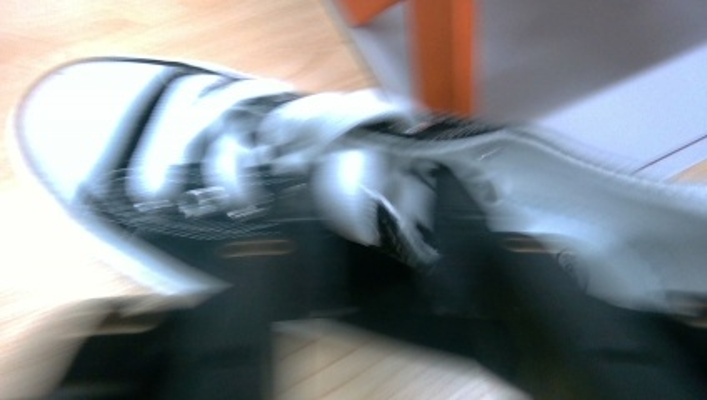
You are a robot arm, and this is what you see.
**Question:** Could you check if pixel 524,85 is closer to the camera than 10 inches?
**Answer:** Yes

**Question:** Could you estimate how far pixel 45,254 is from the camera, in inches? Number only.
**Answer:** 6.1

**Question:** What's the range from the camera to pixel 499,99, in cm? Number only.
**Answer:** 18.7

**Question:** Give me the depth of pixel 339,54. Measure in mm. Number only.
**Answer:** 201

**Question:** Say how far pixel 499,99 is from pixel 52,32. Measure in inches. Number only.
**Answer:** 9.6

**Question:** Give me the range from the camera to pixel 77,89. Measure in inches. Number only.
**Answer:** 7.0

